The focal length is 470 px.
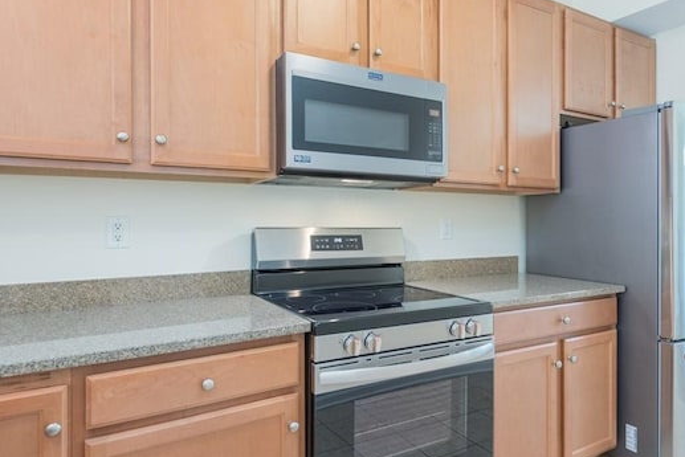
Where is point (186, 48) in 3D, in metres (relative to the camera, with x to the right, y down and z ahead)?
(-0.51, -0.59, 1.56)

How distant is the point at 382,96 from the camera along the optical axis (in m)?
1.80

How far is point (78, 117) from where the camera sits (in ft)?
4.69

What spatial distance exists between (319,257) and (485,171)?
2.86 ft

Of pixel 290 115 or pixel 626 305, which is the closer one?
pixel 290 115

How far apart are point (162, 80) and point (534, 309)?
1619mm

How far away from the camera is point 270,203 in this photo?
203 centimetres

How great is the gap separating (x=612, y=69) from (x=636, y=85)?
254 millimetres

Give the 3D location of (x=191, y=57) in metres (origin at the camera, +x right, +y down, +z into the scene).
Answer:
(-0.50, -0.56, 1.57)

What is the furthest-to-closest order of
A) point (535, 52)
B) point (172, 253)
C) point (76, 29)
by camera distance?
point (535, 52) → point (172, 253) → point (76, 29)

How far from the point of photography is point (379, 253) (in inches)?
85.0

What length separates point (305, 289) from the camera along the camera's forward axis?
1.97 metres

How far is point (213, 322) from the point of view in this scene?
144cm

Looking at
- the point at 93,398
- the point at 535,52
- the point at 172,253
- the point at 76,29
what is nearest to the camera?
the point at 93,398

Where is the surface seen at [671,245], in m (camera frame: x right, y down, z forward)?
(1.42, 0.07, 1.95)

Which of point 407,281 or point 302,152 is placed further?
point 407,281

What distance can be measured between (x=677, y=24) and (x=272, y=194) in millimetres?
2592

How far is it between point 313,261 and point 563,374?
3.89 ft

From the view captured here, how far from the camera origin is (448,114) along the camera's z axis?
6.69ft

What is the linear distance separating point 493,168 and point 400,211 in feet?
1.61

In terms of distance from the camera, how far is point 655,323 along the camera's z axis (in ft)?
6.62

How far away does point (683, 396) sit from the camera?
6.49ft
